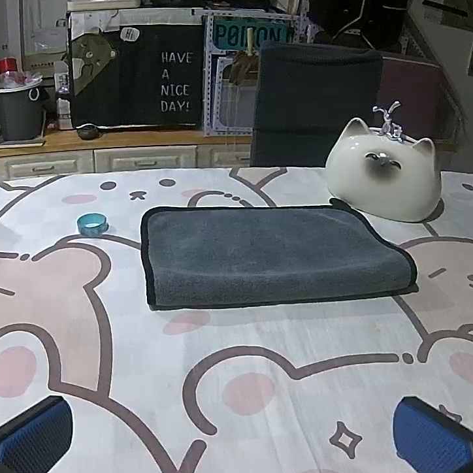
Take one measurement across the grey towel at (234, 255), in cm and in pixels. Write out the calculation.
Physical span ≈ 30.0 cm
Endpoints: (142, 260), (400, 248)
Span in pixels = √((400 - 142)² + (260 - 248)²) = 258 px
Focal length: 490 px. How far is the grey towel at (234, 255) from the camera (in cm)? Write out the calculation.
Depth = focal length × physical span / span in pixels = 490 × 30.0 / 258 = 57.0 cm
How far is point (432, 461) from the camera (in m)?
0.112
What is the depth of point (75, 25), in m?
1.864
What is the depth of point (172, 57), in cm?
201.7
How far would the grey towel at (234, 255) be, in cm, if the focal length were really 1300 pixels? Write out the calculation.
Depth = focal length × physical span / span in pixels = 1300 × 30.0 / 258 = 151.2 cm
